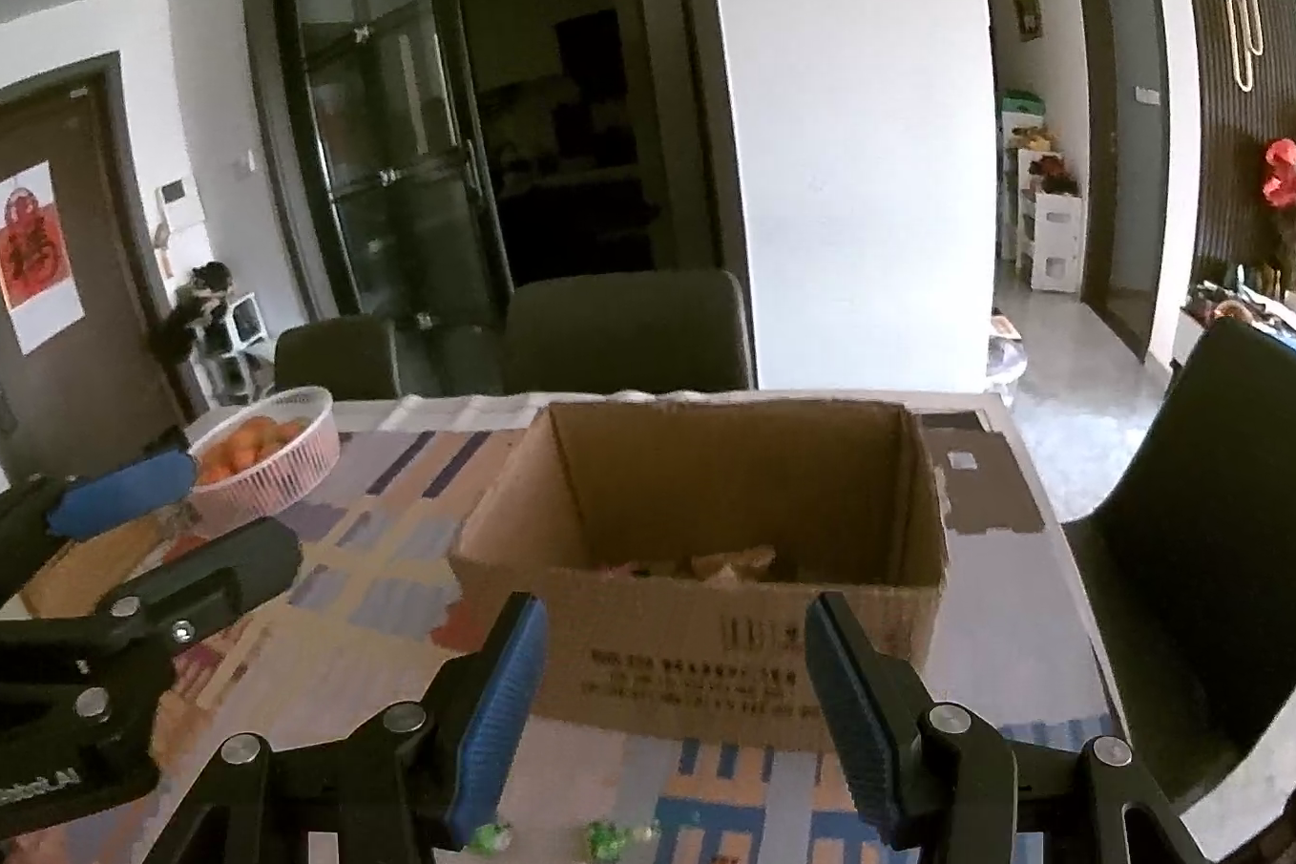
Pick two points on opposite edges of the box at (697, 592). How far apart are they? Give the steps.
Real size: about 20.1 cm
Opposite edges: (695, 738), (700, 403)
Apparent size = sqrt((700 - 695)^2 + (738 - 403)^2) = 335 px
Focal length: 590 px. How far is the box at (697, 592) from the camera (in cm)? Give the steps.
Depth = focal length * real size / apparent size = 590 * 20.1 / 335 = 35.4 cm
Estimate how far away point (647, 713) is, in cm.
31.1
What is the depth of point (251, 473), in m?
0.554
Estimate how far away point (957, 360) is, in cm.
136.3
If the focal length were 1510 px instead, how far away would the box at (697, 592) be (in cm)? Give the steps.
Depth = focal length * real size / apparent size = 1510 * 20.1 / 335 = 90.6 cm
